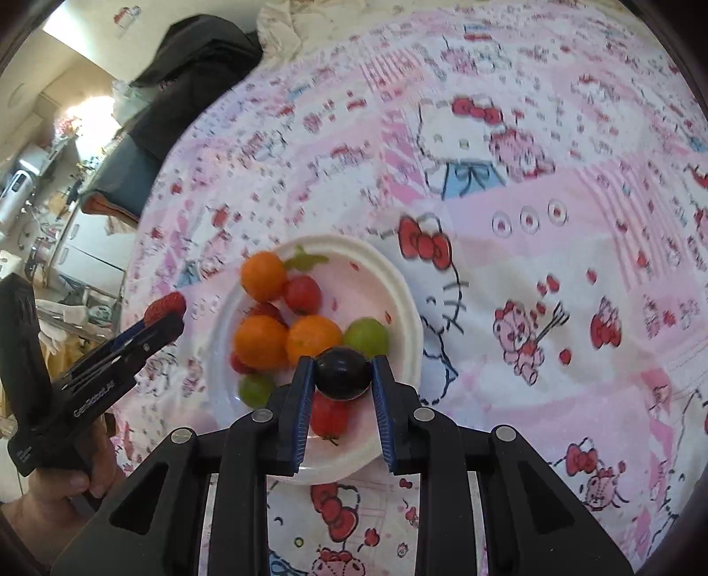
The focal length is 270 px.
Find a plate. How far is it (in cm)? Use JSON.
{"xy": [400, 283], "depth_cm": 17.5}
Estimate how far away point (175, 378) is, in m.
0.28
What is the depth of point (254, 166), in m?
0.34
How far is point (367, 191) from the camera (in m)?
0.23
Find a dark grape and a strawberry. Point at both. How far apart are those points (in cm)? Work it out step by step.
Dark grape: at (341, 373), depth ~ 11.3 cm
Strawberry: at (164, 305), depth ~ 18.9 cm
Difference across the image ~ 14.7 cm
Depth difference = 18.9 - 11.3 = 7.6 cm
Distance = sqrt(difference across the image**2 + depth difference**2) = sqrt(14.7**2 + 7.6**2) = 16.5 cm
